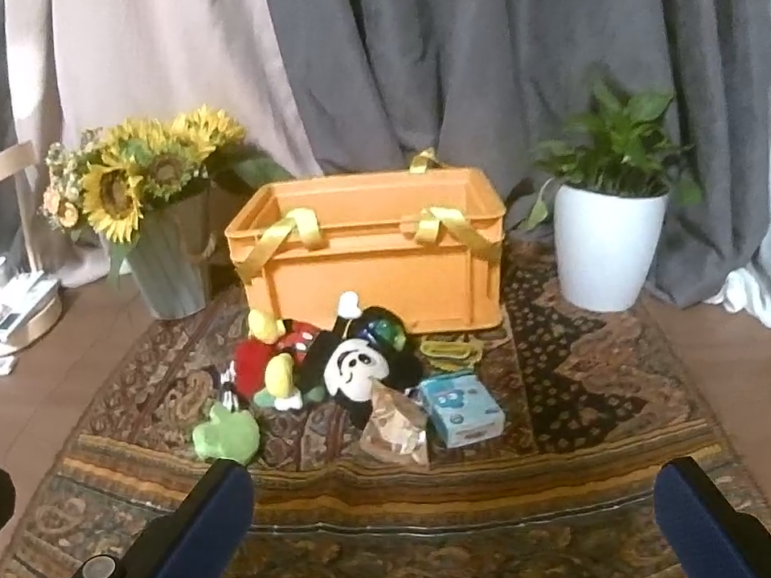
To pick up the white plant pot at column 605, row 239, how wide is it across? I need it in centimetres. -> About 12.2 cm.
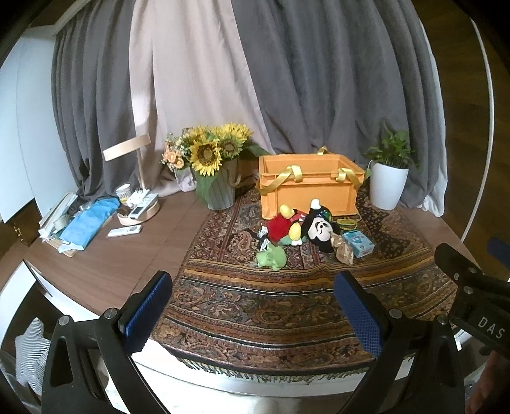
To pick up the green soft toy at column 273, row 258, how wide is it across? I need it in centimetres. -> About 4.5 cm.
